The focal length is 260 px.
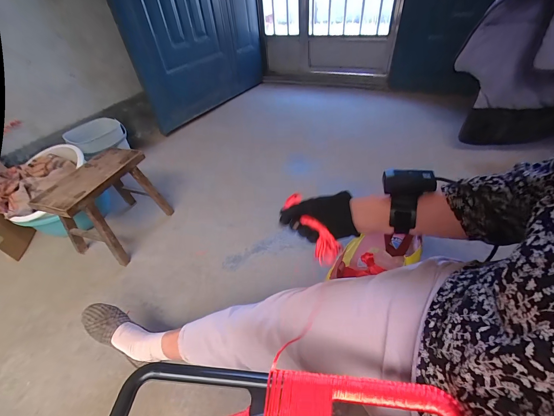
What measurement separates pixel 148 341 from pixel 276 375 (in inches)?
21.88

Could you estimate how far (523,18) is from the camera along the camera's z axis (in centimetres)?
90.6

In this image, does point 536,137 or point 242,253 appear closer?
point 242,253

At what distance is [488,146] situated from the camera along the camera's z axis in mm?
1188

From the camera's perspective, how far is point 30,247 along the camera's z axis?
3.564 ft

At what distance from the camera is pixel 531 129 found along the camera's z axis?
3.713ft

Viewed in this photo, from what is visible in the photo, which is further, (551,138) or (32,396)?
(551,138)

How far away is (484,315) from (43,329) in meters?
1.18

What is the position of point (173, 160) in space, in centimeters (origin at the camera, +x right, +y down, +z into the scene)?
(-59.2, -26.7, 149.0)

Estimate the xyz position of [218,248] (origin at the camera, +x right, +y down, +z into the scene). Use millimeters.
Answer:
(-229, 158, 1022)

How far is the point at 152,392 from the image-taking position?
689 mm

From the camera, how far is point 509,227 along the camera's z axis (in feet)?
1.12

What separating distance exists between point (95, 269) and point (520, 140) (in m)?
1.84

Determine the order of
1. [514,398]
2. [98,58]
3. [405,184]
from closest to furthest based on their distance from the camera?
[514,398] < [405,184] < [98,58]

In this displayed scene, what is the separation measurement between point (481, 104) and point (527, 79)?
15.8 cm

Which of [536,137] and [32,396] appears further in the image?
[536,137]

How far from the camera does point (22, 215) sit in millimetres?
1000

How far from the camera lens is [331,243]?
18.16 inches

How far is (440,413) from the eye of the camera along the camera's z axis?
0.24 meters

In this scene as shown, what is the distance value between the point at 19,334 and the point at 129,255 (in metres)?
0.39

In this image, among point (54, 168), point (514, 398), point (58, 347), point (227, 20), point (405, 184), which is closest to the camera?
point (514, 398)

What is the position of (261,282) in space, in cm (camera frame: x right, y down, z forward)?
(-5.5, 26.1, 91.3)

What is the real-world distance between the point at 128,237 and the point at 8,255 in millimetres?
447
